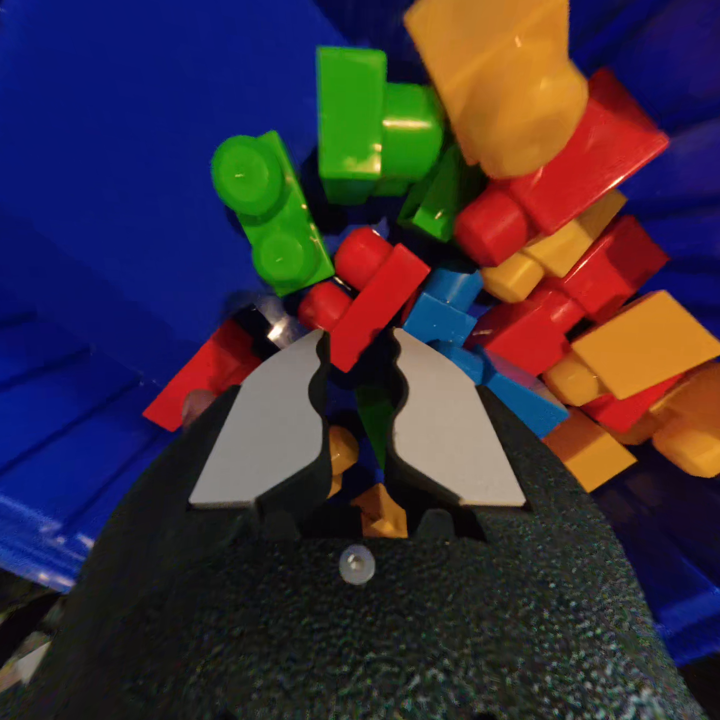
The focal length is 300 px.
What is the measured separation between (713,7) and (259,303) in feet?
0.587

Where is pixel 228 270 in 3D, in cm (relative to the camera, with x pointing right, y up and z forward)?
(-7.3, 5.0, 16.7)

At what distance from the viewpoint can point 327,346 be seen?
0.128m

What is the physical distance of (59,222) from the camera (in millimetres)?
158

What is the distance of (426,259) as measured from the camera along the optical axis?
6.49 inches

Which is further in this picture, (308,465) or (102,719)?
(308,465)

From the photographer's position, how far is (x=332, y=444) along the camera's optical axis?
17.5cm

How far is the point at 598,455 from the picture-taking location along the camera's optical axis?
6.90 inches

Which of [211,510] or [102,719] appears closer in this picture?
[102,719]

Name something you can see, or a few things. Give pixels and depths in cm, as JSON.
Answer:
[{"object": "blue bin", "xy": [117, 195], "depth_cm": 15.4}, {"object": "red two-stud block", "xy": [374, 300], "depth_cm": 13.9}, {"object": "green two-stud block", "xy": [272, 218], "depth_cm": 13.5}]

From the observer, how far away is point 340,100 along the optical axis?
0.093 m

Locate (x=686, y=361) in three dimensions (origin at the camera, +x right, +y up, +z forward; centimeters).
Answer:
(13.2, -0.1, 12.2)

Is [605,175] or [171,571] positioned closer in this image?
[171,571]

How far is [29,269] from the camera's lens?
0.545 feet

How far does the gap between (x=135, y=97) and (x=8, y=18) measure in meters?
0.053

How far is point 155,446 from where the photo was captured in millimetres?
164

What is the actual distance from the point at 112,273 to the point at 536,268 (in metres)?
0.221
